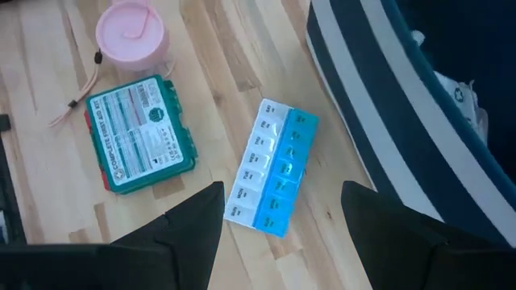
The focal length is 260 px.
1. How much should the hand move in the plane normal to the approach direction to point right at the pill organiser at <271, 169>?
0.3 inches to the right, 4.3 inches down
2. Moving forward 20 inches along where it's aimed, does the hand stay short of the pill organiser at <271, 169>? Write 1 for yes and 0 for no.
0
